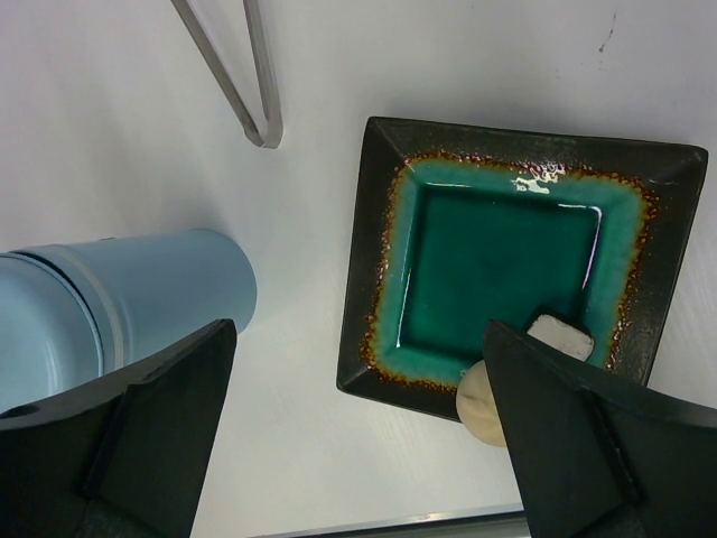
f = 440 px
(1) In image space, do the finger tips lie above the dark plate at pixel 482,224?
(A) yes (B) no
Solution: B
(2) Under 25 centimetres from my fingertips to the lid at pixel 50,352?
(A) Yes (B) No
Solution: A
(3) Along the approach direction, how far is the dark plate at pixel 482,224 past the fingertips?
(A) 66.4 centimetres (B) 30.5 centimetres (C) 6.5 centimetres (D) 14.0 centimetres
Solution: D
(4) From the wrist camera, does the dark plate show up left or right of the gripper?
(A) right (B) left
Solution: A
